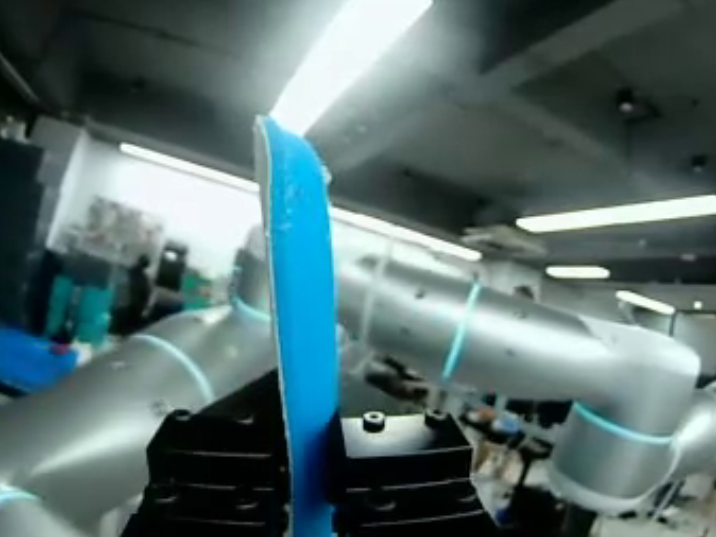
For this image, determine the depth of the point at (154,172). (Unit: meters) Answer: Roughly 4.60 meters.
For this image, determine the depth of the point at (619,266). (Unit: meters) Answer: Roughly 5.64 meters.
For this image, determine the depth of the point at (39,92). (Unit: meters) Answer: Roughly 3.63 meters.
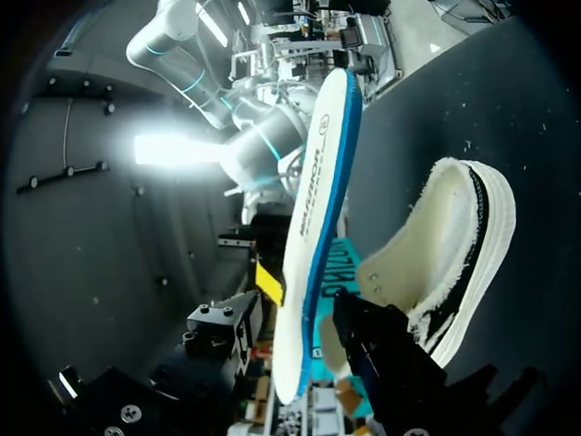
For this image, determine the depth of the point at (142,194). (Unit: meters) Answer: Roughly 2.14 meters.
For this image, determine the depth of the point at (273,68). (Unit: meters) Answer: Roughly 1.37 meters.
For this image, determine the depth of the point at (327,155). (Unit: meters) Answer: Roughly 0.08 meters.
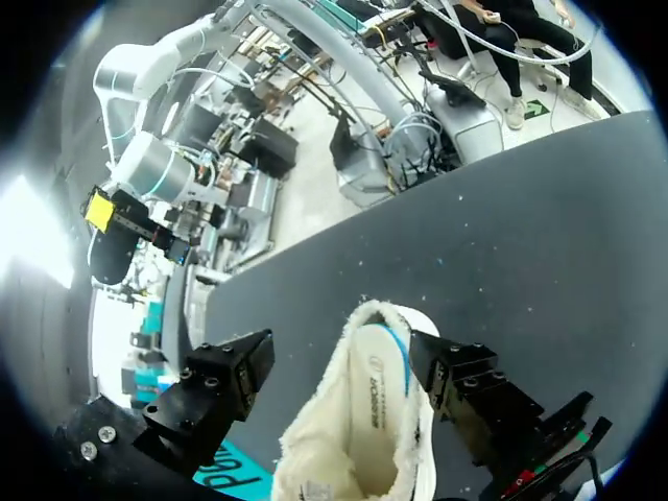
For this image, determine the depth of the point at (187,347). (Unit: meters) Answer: Roughly 0.89 meters.
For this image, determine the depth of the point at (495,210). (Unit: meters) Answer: Roughly 0.16 meters.
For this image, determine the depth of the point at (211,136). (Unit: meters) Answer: Roughly 1.60 meters.
